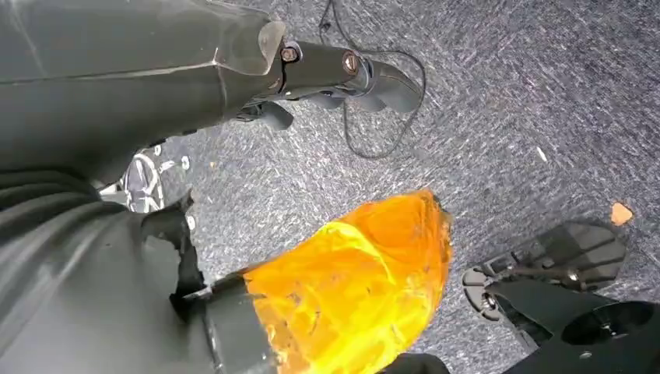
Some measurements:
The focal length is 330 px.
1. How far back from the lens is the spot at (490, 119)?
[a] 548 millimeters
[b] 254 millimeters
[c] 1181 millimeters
[a]
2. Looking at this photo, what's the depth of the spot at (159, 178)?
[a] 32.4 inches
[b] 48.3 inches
[b]
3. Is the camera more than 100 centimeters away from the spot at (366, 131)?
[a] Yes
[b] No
[b]
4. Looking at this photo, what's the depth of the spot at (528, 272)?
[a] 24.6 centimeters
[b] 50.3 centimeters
[b]
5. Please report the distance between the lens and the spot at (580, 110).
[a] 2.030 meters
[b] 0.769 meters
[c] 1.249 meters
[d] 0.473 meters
[d]
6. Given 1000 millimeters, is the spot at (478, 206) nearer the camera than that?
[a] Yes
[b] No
[a]
